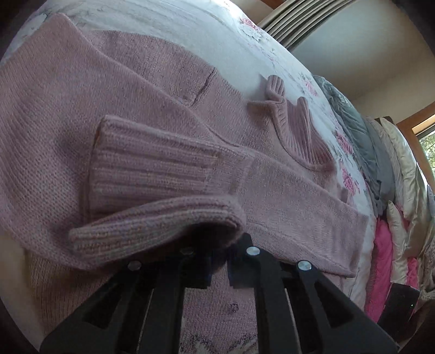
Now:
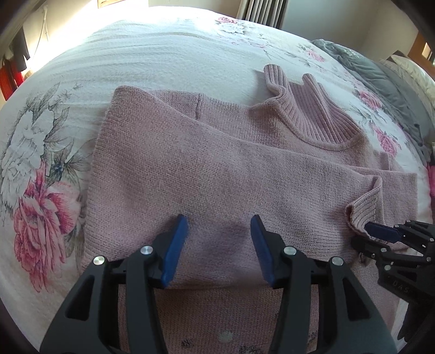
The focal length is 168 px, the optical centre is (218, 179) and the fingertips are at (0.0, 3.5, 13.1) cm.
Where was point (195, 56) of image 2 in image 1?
[217, 37]
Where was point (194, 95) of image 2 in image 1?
[210, 66]
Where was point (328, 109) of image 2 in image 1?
[311, 133]
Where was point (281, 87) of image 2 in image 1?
[282, 97]
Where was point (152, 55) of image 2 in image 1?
[182, 17]
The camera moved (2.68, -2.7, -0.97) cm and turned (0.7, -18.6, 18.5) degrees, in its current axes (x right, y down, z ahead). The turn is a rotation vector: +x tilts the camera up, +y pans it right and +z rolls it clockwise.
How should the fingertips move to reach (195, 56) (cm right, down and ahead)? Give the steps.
Same point in image 1: (217, 37)
Lens distortion: too large to triangulate
Depth by eye ≈ 21.5 cm
Right of the camera ≈ -3.7 cm
Down from the camera ≈ -19.9 cm
From the fingertips = (right, down, depth) - fingertips = (-3.7, -19.9, 21.5) - (0.0, 3.5, 13.1) = (-3.7, -23.4, 8.4) cm
Would closing now pinch that exact spot? no
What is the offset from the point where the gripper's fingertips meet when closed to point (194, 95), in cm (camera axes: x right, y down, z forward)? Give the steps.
Same point in image 1: (210, 66)
Lens distortion: too large to triangulate
Depth by eye ≈ 15.6 cm
Right of the camera ≈ -2.4 cm
Down from the camera ≈ -8.6 cm
From the fingertips = (right, down, depth) - fingertips = (-2.4, -8.6, 15.6) - (0.0, 3.5, 13.1) = (-2.4, -12.1, 2.5) cm
Would closing now pinch that exact spot? no
